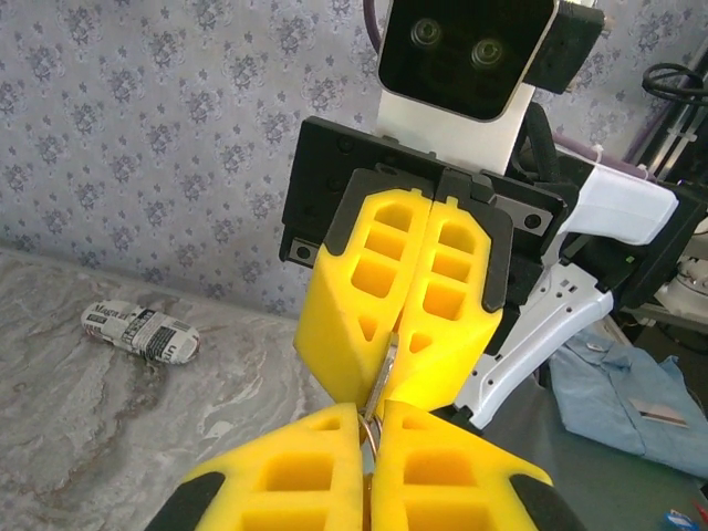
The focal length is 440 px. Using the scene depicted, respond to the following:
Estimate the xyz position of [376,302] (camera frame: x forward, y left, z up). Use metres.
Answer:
(0.106, -0.004, -0.009)

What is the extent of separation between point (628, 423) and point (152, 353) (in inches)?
29.47

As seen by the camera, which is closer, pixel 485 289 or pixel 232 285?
pixel 485 289

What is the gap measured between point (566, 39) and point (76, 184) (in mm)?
796

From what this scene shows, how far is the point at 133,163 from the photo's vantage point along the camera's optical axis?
0.690 metres

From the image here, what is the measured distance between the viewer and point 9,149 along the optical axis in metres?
0.688

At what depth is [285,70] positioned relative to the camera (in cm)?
61.5

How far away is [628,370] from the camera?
2.843 ft

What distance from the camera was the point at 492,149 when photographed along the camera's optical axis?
6.32 inches

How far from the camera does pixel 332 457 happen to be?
0.069 meters

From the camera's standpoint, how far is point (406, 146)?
16.5 centimetres

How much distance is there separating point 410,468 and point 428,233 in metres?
0.069

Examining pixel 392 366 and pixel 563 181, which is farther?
pixel 563 181

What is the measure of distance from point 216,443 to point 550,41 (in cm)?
52.3

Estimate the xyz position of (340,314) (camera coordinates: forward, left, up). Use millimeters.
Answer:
(103, 5, -11)

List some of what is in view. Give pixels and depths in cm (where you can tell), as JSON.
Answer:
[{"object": "keyring", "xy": [367, 427]}, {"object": "table", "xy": [166, 444], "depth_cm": 49.0}, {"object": "blue cloth", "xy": [631, 393], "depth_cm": 80.0}]

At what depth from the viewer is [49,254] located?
0.782 metres

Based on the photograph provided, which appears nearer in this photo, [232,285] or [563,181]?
[563,181]
